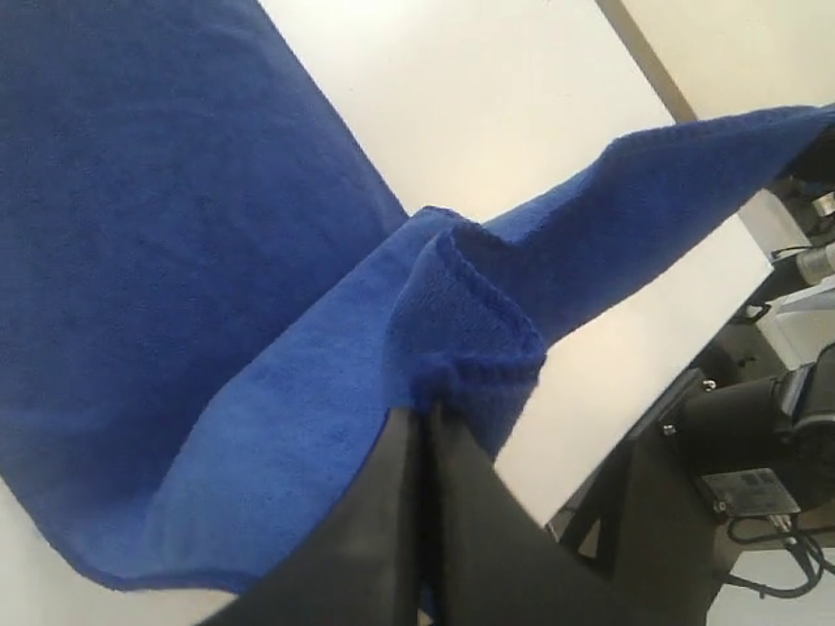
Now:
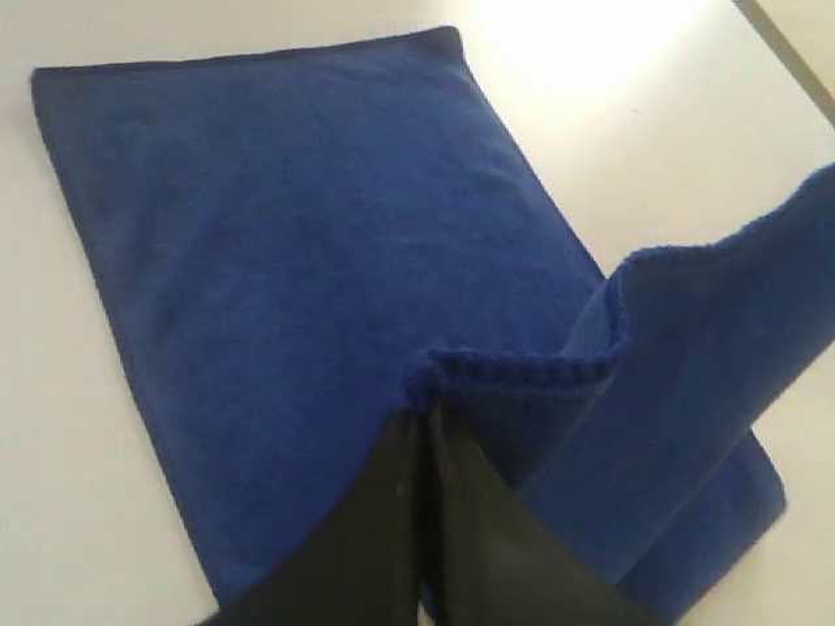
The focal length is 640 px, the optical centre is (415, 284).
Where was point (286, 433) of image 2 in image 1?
[32, 302]
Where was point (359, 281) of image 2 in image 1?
[95, 152]
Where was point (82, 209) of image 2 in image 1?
out of view
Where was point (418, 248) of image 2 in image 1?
[156, 115]
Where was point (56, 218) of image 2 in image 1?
out of view
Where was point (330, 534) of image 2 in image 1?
on the gripper
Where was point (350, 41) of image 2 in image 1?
out of view
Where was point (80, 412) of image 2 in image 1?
out of view
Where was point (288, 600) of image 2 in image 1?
on the gripper
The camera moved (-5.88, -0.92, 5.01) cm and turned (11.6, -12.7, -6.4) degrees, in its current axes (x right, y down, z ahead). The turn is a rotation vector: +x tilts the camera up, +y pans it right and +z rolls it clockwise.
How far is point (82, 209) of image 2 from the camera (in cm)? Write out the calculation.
Same point in image 1: out of view, so can't triangulate
Depth ≈ 32.0 cm
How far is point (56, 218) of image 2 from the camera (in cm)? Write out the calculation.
Same point in image 1: out of view, so can't triangulate
Depth ≈ 32.6 cm
